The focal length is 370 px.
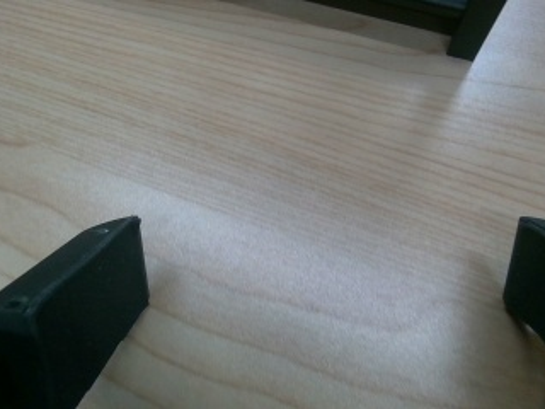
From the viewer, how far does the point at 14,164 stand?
11.9 cm

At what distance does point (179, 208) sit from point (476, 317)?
8.5cm

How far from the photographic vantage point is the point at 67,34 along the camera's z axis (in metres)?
0.147

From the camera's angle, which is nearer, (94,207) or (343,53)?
(94,207)

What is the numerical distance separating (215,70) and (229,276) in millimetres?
76

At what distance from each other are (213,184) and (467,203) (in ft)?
0.246

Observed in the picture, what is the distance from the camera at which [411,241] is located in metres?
0.101

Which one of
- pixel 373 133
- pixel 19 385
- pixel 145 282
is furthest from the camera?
pixel 373 133

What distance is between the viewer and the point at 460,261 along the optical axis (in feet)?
0.318

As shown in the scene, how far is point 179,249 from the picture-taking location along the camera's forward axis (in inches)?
4.06

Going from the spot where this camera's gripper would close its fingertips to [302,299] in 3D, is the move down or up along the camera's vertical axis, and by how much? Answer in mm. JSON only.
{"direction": "down", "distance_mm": 18}

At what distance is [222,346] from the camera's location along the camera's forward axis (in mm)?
91

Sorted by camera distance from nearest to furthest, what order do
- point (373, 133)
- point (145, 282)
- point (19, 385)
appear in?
point (19, 385)
point (145, 282)
point (373, 133)

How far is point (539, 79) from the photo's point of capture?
0.125 metres

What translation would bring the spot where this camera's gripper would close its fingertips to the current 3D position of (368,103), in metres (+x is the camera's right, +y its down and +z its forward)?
(0.017, -0.041, 0.012)

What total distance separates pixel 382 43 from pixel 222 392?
0.128m

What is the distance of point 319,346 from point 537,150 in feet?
0.301

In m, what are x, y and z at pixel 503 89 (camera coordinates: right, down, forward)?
(0.080, -0.040, 0.124)

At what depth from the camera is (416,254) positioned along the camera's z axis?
0.323 feet

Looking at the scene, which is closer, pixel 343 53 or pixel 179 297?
pixel 179 297

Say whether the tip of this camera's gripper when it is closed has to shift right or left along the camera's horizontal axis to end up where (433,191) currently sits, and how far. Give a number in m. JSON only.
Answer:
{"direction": "right", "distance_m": 0.032}

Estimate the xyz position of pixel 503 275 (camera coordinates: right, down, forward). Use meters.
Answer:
(0.062, 0.019, 0.095)

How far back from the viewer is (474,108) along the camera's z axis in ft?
0.396

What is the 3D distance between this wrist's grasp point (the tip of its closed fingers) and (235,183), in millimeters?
29

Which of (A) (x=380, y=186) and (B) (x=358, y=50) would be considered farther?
(B) (x=358, y=50)

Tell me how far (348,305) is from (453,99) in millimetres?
80

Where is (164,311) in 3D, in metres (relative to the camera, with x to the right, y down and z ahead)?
(-0.027, 0.027, 0.096)
